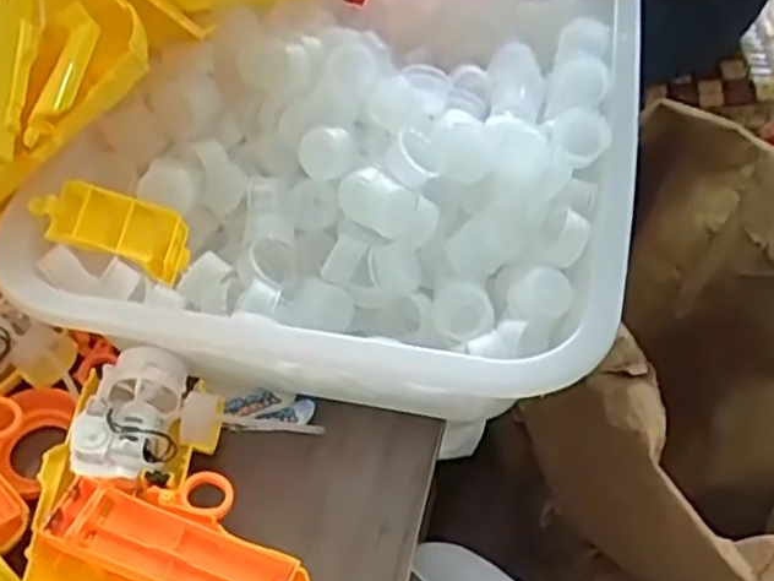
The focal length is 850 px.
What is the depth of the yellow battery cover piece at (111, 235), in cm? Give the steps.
Endpoints: (34, 201), (189, 260)
Physical size ≈ 8.3 cm
Size in the image = √((189 - 34)² + (260 - 201)²) = 166 px
Depth = focal length × physical size / size in the image = 850 × 8.3 / 166 = 42.5 cm
